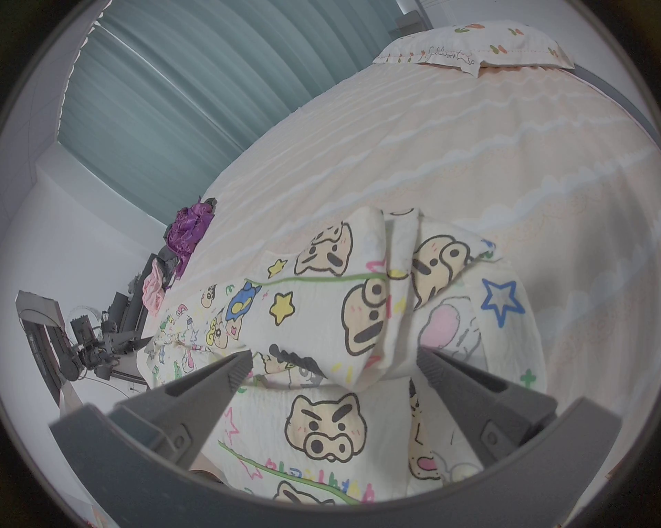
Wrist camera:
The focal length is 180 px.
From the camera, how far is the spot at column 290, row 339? 100 mm, roughly.
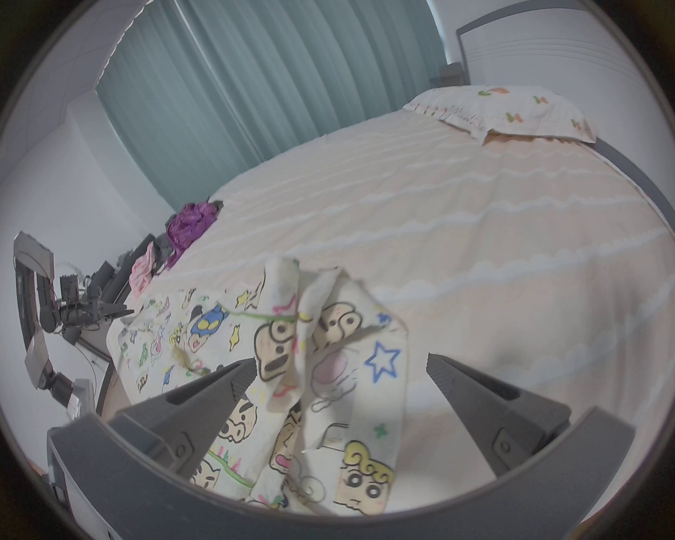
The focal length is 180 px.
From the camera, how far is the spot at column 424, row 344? 108 mm, roughly.
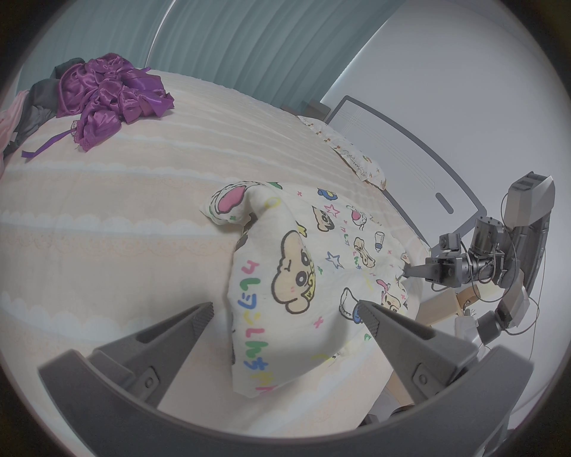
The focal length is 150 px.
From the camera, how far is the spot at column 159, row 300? 75 mm, roughly.
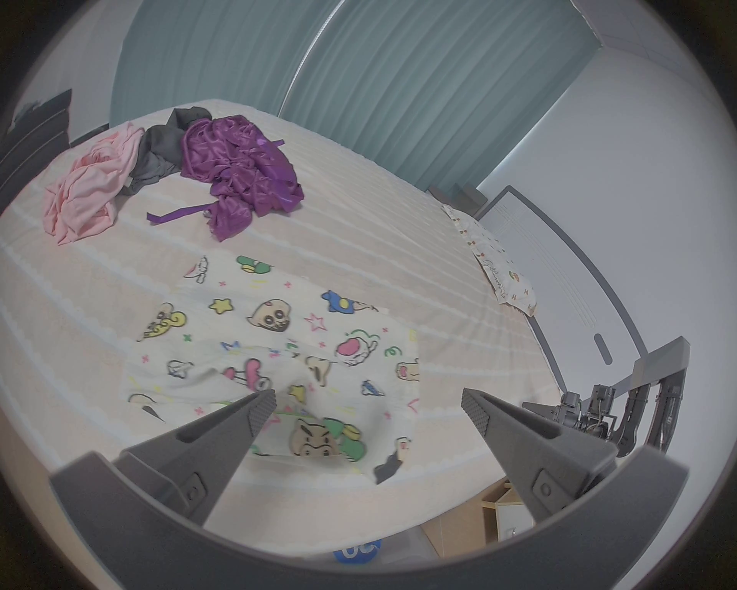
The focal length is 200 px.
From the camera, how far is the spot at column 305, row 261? 313 mm, roughly.
